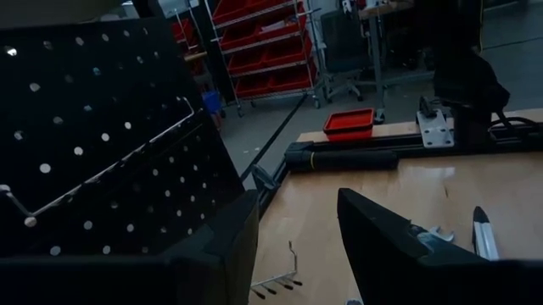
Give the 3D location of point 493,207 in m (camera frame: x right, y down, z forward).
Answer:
(0.308, 0.074, 0.379)

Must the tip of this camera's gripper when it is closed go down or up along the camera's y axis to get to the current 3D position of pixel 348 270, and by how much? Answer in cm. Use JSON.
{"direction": "down", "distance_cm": 13.1}

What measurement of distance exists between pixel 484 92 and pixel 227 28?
3719 millimetres

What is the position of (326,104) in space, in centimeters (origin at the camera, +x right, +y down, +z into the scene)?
(66.7, -64.0, 347.4)

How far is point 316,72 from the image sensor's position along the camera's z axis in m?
3.567

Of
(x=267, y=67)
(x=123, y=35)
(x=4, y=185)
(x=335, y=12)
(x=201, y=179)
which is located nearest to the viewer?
(x=4, y=185)

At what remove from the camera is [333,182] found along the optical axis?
0.541 metres

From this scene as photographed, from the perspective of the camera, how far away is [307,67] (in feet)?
11.209

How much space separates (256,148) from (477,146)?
95.55 inches

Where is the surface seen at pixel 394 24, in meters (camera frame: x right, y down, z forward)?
(1.238, -1.347, 2.791)

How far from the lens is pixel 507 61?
2939mm

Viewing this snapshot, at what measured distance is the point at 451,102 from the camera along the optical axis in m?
0.475

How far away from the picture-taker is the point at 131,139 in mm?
315

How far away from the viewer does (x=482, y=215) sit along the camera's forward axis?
1.040ft

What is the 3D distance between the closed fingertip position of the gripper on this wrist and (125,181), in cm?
25.8

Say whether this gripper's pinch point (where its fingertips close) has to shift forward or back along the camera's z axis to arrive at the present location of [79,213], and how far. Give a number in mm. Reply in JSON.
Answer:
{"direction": "forward", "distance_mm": 145}

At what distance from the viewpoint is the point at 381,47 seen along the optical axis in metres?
2.761

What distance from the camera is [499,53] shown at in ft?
10.593

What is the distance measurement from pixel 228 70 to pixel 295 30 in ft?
3.374

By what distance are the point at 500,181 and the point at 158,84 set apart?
20.65 inches

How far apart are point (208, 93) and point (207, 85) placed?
1.649 ft

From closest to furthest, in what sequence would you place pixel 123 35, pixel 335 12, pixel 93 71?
pixel 93 71 → pixel 123 35 → pixel 335 12

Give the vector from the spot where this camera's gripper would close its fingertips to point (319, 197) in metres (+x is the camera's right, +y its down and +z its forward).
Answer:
(0.075, 0.060, 0.399)

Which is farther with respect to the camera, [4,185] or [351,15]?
[351,15]

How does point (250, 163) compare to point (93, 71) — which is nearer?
point (93, 71)

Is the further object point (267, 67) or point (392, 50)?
point (267, 67)

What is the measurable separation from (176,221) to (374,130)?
514 mm
